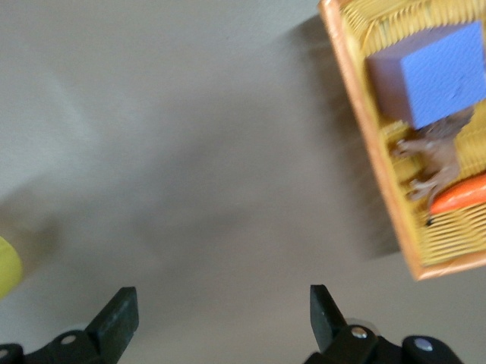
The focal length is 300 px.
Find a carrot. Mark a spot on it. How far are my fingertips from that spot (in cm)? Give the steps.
Where the fingertips would meet: pixel (225, 290), depth ≈ 16.4 cm
Carrot: pixel (463, 193), depth ≈ 30.9 cm
Forward = object depth - fingertip depth = 30.9 - 16.4 = 14.5 cm
Right of the fingertips ≈ 24.3 cm
Down from the fingertips ≈ -4.9 cm
Distance = √(forward² + right² + down²) = √(14.5² + 24.3² + (-4.9)²) = 28.7 cm
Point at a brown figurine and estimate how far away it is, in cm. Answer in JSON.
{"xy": [433, 155], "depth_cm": 28.5}
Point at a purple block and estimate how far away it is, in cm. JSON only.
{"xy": [428, 72], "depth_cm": 22.4}
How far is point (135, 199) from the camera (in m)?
0.358
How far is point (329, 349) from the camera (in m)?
0.094
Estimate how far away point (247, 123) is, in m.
0.318
